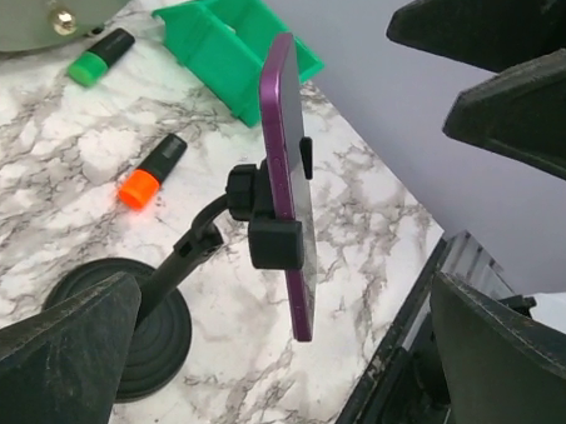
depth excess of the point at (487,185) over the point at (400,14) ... 0.507 metres
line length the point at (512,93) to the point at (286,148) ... 0.084 metres
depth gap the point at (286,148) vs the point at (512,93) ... 0.050 metres
